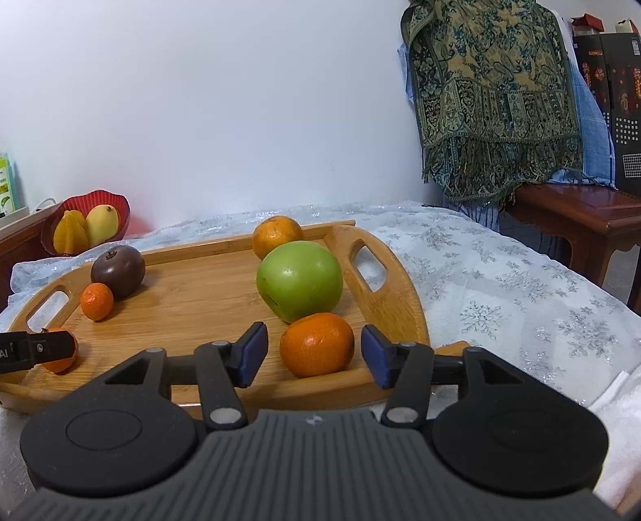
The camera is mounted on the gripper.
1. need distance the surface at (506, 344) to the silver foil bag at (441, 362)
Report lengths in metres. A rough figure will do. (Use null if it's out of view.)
null
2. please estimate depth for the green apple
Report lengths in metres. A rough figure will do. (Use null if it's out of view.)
0.19 metres.
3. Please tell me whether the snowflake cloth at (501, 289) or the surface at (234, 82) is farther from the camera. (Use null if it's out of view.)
The surface at (234, 82).
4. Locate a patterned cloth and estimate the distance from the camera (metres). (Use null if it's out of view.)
(493, 90), 0.56 metres
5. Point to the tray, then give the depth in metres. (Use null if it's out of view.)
(196, 281), 0.29 metres
